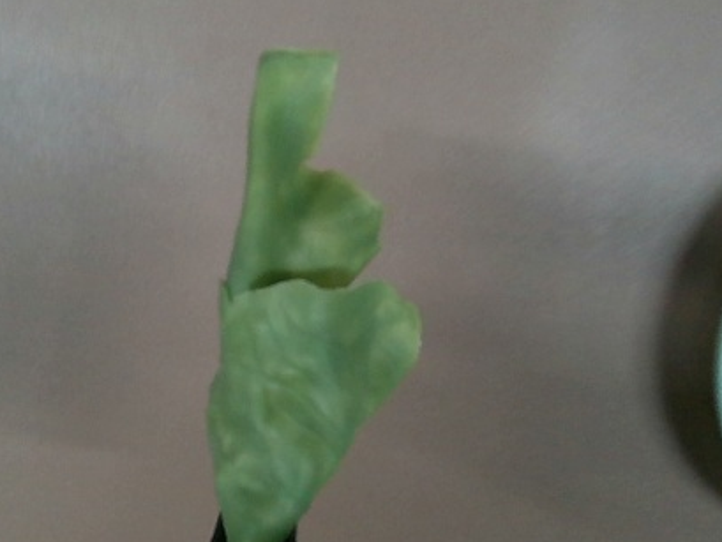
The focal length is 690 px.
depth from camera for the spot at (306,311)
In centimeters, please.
~12.3 cm.
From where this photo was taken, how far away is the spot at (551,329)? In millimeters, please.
~302 mm.
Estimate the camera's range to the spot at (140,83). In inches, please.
~10.7 in.
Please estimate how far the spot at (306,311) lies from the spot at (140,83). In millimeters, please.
~188 mm.
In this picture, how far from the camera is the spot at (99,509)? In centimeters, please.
~30.5 cm.
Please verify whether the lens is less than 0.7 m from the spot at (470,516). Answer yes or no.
Yes.
